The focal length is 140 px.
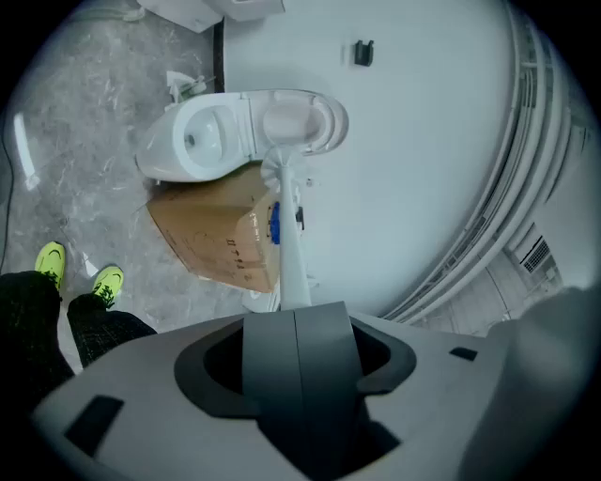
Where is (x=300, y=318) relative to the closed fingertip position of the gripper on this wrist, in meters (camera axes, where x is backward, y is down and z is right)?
(0.026, -0.005, -0.008)

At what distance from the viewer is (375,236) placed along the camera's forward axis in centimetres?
140.3

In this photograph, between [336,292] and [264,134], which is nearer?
[264,134]

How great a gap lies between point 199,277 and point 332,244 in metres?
1.345

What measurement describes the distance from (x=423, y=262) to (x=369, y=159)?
5.267 feet

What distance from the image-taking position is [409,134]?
2.335ft

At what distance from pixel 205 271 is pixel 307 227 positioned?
994 millimetres

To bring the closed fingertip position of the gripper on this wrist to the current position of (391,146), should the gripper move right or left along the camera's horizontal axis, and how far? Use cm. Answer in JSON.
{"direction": "right", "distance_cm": 63.7}

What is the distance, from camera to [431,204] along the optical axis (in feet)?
3.402

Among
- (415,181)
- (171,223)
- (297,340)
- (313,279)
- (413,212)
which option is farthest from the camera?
(313,279)

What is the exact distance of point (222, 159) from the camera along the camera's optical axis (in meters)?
0.673

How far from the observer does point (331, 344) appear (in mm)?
71

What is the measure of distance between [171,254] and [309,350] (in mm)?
1088

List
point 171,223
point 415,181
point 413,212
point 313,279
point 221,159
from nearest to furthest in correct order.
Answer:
point 171,223 < point 221,159 < point 415,181 < point 413,212 < point 313,279

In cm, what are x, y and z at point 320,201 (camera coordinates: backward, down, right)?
(-121.7, -35.6, 16.9)

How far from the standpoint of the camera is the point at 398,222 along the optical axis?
4.077 feet

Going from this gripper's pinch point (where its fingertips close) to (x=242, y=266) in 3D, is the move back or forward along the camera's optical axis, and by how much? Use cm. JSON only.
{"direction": "forward", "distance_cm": 57.9}

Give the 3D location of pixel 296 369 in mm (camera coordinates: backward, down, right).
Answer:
(-62, 70, -3)

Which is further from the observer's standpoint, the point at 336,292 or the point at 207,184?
the point at 336,292

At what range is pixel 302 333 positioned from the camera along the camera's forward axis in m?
0.077

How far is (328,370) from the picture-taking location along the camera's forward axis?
0.061 m

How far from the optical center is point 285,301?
0.103 metres

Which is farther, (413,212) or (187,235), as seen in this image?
(413,212)

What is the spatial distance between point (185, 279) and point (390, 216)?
1825 mm

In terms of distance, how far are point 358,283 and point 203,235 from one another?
210.1cm

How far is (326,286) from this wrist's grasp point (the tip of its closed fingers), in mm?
2257

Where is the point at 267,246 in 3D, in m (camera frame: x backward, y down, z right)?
(-0.671, 0.024, -0.166)
